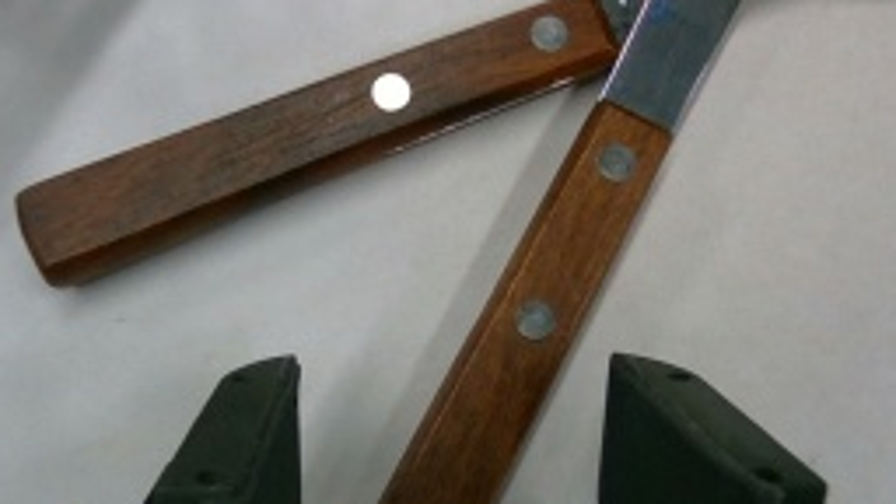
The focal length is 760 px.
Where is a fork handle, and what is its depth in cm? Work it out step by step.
Position in the image: (299, 134)
Edges: (30, 244), (638, 0)
Apparent size = sqrt((638 - 30)**2 + (244 - 0)**2) = 655 px
True size ~ 10.4 cm
Depth = focal length * true size / apparent size = 760 * 10.4 / 655 = 12.1 cm
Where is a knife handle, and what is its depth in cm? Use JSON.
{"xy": [474, 414], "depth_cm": 11.5}
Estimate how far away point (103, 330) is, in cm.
12.5
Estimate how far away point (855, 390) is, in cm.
12.5
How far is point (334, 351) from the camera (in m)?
0.125
